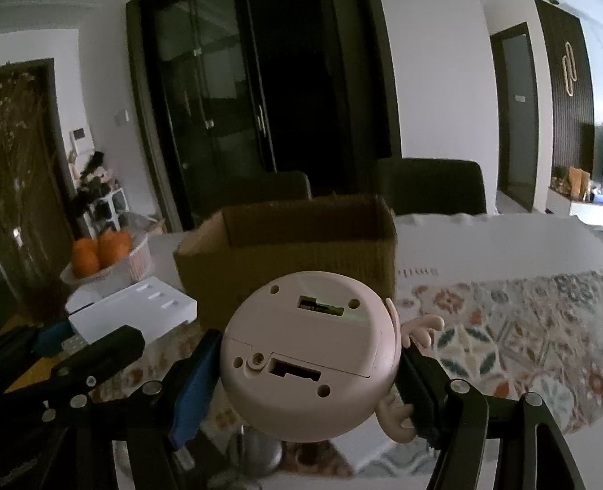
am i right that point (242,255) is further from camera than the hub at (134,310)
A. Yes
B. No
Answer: A.
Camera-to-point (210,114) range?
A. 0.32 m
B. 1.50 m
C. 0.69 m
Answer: B.
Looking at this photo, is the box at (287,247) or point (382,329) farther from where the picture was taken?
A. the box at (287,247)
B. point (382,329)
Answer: A.
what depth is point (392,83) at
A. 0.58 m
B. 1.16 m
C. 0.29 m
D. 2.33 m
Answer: B.
